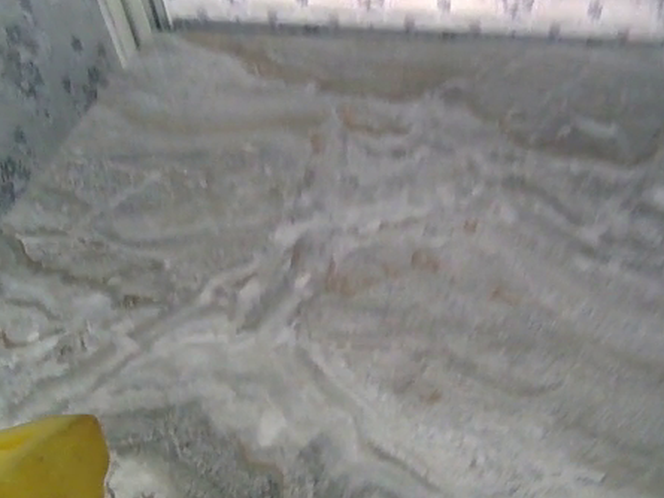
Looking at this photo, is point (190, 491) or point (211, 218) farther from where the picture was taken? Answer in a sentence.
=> The more distant is point (211, 218).
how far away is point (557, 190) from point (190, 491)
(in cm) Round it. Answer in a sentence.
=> I get 23cm.
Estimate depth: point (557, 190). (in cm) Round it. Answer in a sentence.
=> Its depth is about 31cm.
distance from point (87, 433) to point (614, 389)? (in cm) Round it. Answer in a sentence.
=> They're about 21cm apart.
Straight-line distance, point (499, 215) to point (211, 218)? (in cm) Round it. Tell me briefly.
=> Straight line: 15cm.
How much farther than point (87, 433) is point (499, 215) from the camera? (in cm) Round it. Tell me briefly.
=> 21cm.
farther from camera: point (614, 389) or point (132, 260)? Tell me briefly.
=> Farther: point (132, 260)
